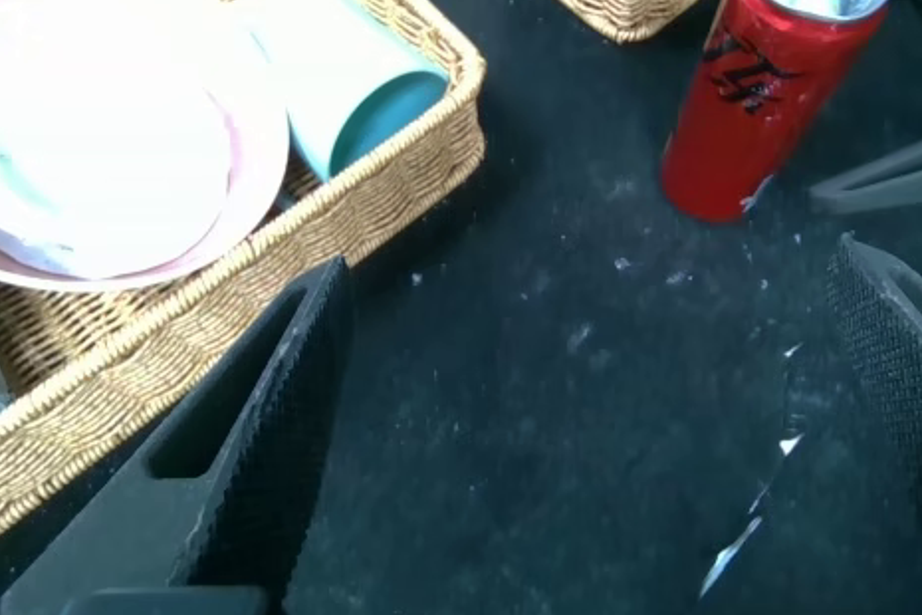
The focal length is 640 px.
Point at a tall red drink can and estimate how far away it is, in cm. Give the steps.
Location: (760, 74)
Opposite edges: (708, 36), (828, 98)
Size in pixels = √((828 − 708)² + (98 − 36)²) = 135 px
True size ≈ 5.5 cm
Distance from the camera = focal length × true size ÷ size in pixels = 640 × 5.5 ÷ 135 = 26.1 cm
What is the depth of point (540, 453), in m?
0.30
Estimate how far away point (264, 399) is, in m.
0.08
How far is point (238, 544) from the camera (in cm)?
7.2
